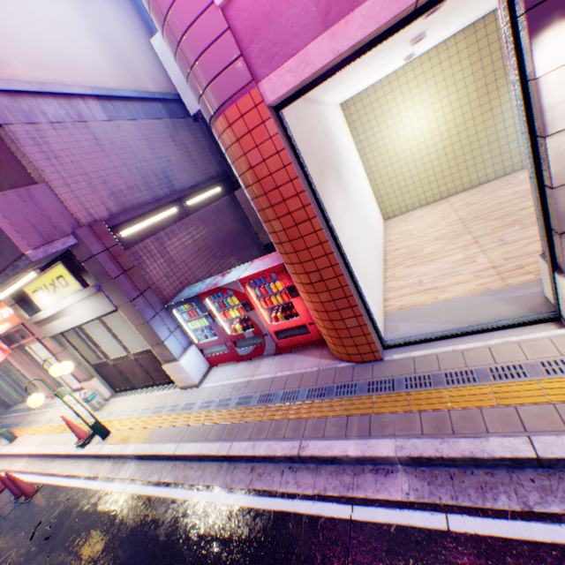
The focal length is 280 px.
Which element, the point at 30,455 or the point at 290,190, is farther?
the point at 30,455

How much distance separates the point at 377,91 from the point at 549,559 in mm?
10821

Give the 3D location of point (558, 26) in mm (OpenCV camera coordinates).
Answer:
(2468, -2286, 2527)

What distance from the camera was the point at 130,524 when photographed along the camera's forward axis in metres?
4.72

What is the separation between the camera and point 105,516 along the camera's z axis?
512 cm

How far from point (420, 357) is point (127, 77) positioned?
34.1 feet

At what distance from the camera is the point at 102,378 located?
877 cm

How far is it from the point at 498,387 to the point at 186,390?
253 inches

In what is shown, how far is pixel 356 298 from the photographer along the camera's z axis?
451cm

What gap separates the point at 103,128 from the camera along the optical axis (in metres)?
6.96

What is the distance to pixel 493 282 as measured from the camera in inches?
206

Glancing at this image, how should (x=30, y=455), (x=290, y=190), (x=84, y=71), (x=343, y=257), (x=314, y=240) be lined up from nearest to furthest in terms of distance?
(x=290, y=190) < (x=314, y=240) < (x=343, y=257) < (x=84, y=71) < (x=30, y=455)

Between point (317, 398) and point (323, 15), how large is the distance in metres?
5.13

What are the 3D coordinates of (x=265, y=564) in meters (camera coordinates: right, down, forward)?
(-0.20, 3.31, 3.32)

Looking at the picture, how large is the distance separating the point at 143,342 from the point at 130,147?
6669 mm

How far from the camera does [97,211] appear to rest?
20.4 ft

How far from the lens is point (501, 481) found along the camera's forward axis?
9.62 feet

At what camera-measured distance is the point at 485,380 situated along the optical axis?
12.2ft

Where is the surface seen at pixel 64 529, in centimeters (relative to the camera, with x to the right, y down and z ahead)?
(-412, 467, 534)

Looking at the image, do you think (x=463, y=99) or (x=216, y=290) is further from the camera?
(x=463, y=99)

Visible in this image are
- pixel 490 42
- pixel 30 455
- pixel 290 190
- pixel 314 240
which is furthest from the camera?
pixel 30 455

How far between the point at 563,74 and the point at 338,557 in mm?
5348

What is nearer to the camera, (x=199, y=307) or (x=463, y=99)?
(x=199, y=307)
